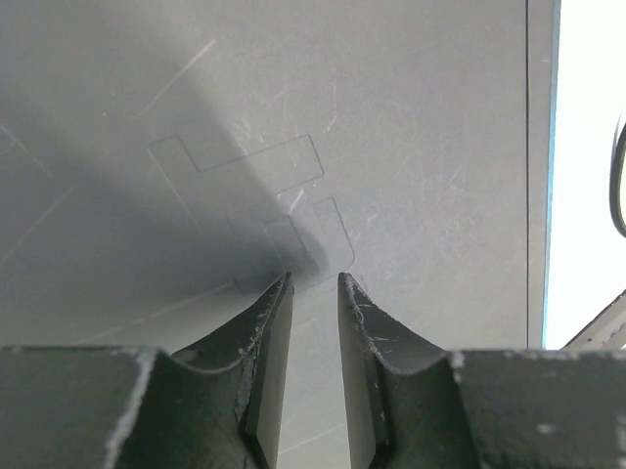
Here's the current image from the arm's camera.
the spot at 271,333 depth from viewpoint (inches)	3.7
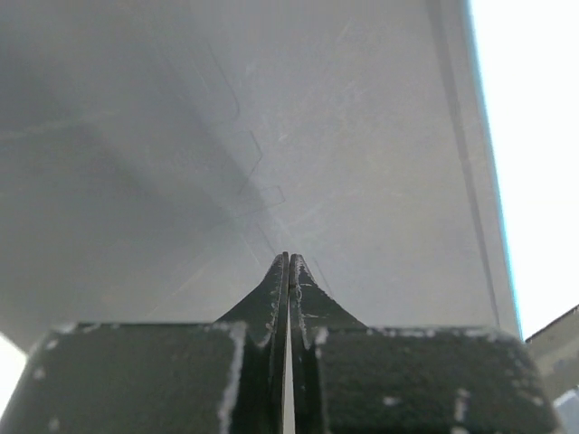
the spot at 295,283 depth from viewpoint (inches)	4.2
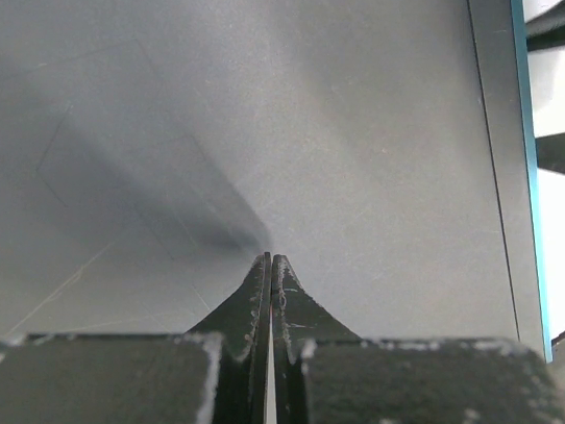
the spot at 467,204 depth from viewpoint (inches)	7.1
